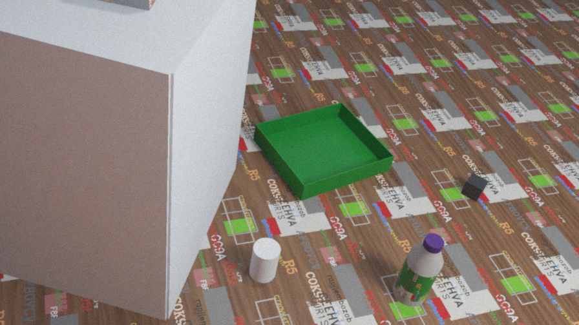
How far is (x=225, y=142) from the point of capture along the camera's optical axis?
95.8 cm

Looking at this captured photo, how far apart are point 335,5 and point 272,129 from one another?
64.5cm

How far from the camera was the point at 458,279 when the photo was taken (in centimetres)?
101.8

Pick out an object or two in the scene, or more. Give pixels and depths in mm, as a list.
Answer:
- cylinder (264, 260): 910 mm
- tray (322, 149): 1213 mm
- bottle (419, 271): 901 mm
- block (474, 187): 1156 mm

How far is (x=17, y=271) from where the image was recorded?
87.7 centimetres

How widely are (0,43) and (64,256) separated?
34.3 centimetres

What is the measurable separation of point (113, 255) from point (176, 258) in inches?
3.39

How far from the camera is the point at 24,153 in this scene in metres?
0.70

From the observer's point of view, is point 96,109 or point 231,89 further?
point 231,89

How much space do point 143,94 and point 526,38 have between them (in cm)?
145.6

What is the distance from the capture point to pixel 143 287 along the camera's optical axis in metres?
0.83

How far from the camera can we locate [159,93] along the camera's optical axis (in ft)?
1.94

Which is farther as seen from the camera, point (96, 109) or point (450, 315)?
point (450, 315)

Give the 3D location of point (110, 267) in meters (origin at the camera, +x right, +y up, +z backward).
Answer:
(-0.250, -0.147, -0.814)

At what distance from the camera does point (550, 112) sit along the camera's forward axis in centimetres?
145.6

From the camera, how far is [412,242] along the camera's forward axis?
41.94 inches

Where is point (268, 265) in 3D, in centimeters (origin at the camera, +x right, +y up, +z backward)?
(-3.3, -16.4, -92.0)

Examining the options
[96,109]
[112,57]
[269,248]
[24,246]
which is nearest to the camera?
[112,57]
